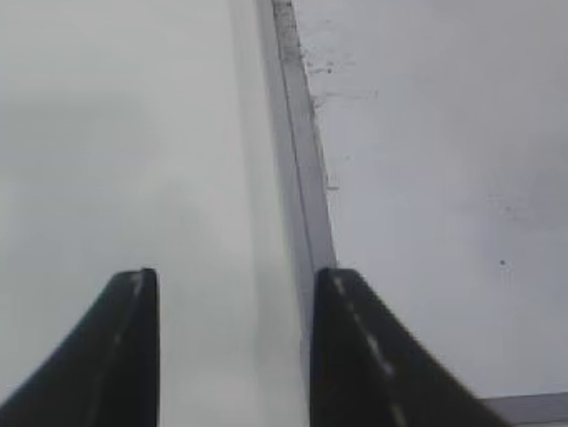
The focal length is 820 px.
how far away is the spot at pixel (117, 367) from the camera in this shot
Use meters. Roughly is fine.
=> 0.09 meters.
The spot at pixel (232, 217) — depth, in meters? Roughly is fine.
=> 0.35 meters.
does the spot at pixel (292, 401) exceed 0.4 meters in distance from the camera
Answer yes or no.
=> No.
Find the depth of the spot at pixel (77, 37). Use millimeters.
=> 407 millimeters.
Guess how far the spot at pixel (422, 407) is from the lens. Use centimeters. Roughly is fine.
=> 9 centimeters.
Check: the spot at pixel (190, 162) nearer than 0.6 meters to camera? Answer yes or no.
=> Yes.
